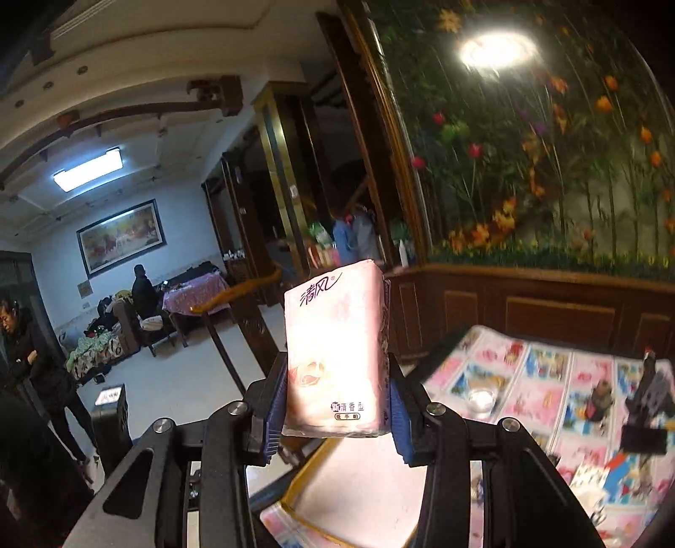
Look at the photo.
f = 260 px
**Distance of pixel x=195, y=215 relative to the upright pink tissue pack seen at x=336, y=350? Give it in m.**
Measured in 3D, the distance from the upright pink tissue pack seen at x=336, y=350 to pixel x=195, y=215 is 5.42 m.

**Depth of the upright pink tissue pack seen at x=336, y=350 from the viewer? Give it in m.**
From the look of it, the upright pink tissue pack seen at x=336, y=350 is 0.10 m from the camera.

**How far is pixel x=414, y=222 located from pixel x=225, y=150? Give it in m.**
distance from pixel x=414, y=222 to pixel x=225, y=150 is roughly 3.19 m

